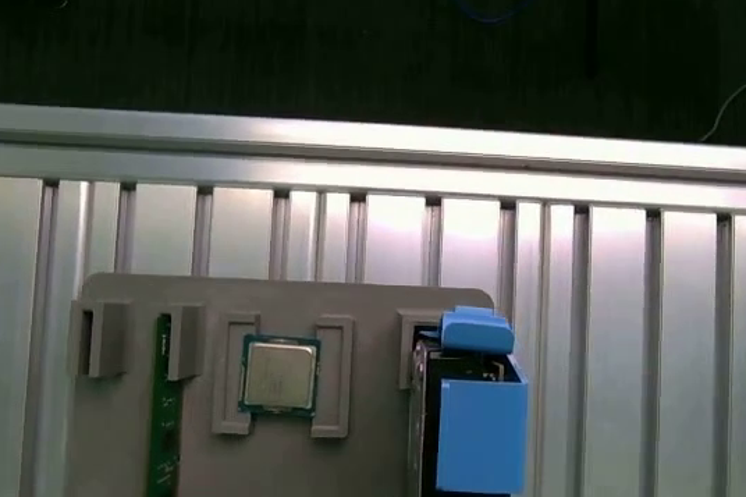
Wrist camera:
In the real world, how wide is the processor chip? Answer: Approx. 3.5 centimetres
